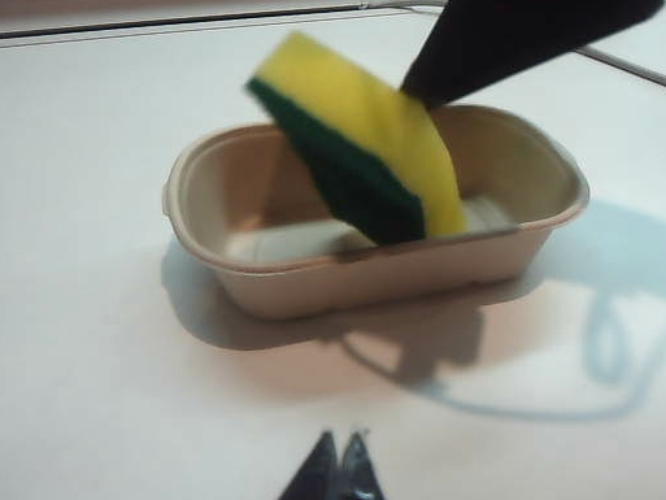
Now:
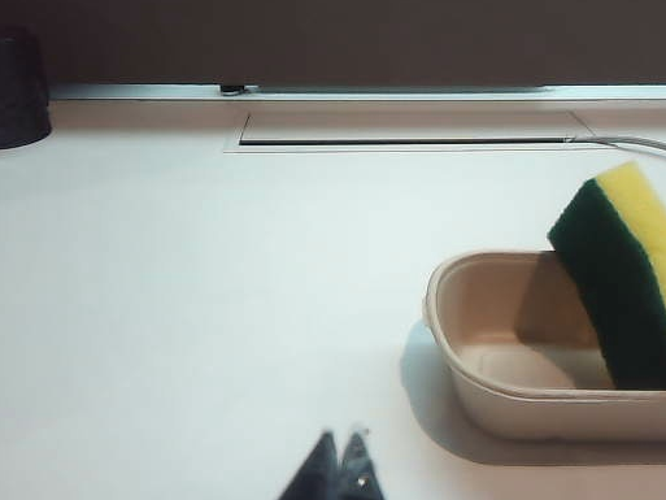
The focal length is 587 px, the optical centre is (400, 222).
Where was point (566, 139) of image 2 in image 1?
[361, 6]
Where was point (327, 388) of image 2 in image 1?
[71, 306]
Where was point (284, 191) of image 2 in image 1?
[25, 91]
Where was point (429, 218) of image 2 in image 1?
[205, 104]
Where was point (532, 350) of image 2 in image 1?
[316, 223]
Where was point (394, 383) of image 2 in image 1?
[153, 286]
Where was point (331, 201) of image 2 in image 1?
[85, 97]
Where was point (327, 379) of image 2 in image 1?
[71, 296]
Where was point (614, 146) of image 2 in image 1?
[410, 9]
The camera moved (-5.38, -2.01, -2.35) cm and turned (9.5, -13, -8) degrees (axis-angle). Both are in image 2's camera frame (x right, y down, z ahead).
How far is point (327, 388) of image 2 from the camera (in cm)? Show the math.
In image 1: (71, 306)
Lens distortion: small
Without the rotation = (71, 306) rotated by (-9.5, 13, 8) degrees = (207, 360)
Disparity in x = 207 - 327 = -120 px
Pixels from centre = 207 - 400 = -193 px
Depth = (focal length · move right - pixels from centre · move ahead) / disparity = (587 · (-5.38) - (-193) · (-2.35)) / (-120) = (-3158.06 - 453.55) / (-120) = -3611.61 / (-120) = 30.1 cm
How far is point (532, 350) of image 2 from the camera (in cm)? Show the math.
In image 1: (316, 223)
Lens distortion: small
Without the rotation = (316, 223) rotated by (-9.5, 13, 8) degrees = (443, 319)
Disparity in x = 443 - 532 = -89 px
Pixels from centre = 443 - 400 = 43 px
Depth = (focal length · move right - pixels from centre · move ahead) / disparity = (587 · (-5.38) - 43 · (-2.35)) / (-89) = (-3158.06 - (-101.05)) / (-89) = -3057.01 / (-89) = 34.3 cm
